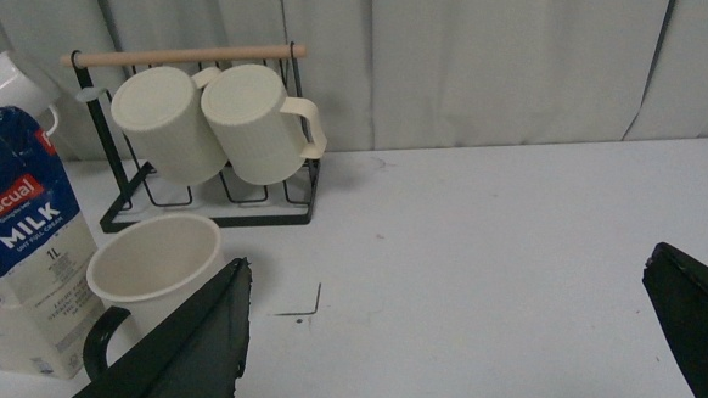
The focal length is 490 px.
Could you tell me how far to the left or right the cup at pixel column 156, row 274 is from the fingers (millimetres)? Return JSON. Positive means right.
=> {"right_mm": -204}
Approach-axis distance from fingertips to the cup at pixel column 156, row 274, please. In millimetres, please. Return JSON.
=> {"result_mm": 221}
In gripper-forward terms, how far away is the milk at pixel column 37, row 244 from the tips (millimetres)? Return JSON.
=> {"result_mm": 169}
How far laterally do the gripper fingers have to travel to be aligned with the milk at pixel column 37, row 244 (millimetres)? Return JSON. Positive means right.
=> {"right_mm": -243}
